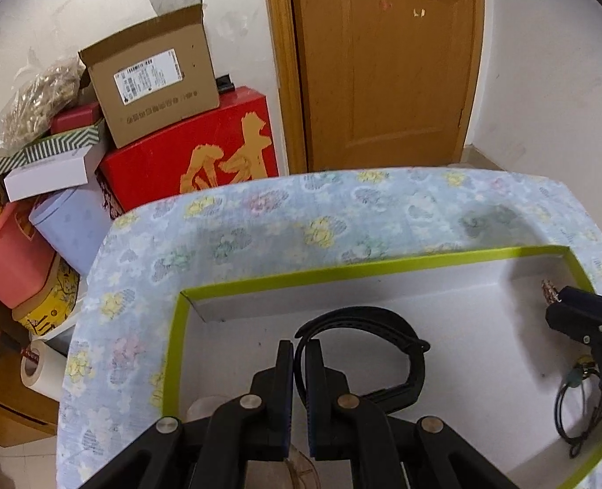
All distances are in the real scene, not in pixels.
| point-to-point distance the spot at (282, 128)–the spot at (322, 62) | 242 mm |
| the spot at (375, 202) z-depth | 220 mm |
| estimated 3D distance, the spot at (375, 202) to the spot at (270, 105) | 640 mm |
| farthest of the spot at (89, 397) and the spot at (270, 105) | the spot at (270, 105) |
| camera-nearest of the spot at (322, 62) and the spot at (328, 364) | the spot at (328, 364) |
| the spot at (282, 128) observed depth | 784 mm |
